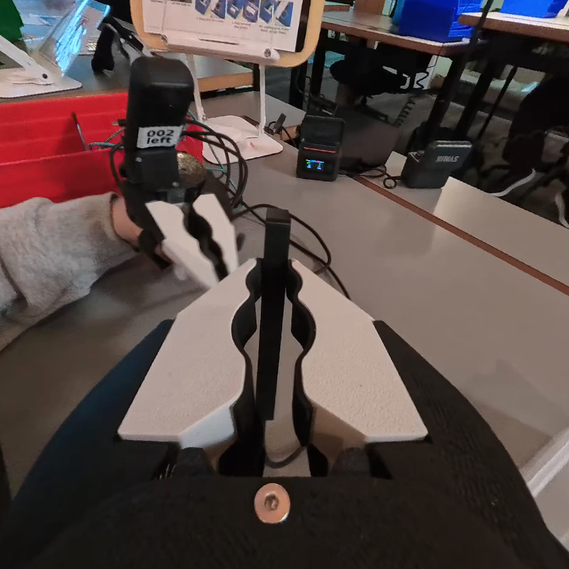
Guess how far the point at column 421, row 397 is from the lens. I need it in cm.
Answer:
approx. 7.2 centimeters
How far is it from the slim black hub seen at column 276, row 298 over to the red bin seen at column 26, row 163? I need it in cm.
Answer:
approx. 38.2 centimeters
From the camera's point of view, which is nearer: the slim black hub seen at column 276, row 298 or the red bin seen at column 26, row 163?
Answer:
the slim black hub
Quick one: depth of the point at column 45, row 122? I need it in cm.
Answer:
approx. 48.0 centimeters
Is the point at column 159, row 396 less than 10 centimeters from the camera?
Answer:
yes
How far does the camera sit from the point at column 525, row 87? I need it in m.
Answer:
approx. 3.239 meters
